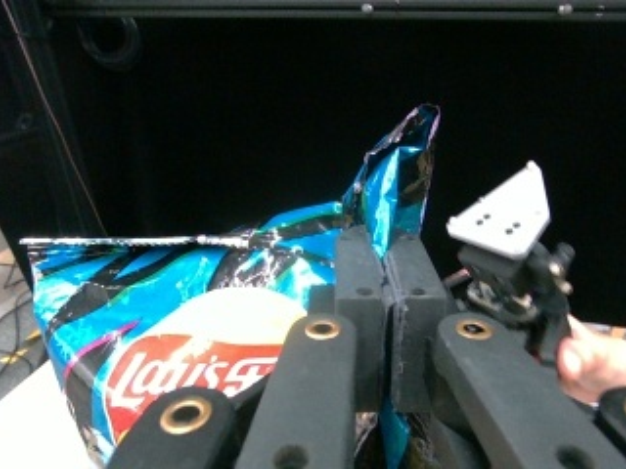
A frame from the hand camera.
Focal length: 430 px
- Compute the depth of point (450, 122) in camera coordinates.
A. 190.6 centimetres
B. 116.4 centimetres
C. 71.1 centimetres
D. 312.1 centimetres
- B
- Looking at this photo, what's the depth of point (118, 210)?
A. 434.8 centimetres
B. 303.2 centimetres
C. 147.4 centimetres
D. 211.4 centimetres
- C
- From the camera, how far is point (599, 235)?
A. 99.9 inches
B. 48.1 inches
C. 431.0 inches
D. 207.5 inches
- B
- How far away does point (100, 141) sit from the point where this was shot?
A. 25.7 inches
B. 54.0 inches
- B
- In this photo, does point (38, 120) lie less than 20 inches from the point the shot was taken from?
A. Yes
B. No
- B
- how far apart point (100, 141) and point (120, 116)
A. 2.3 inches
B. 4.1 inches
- B
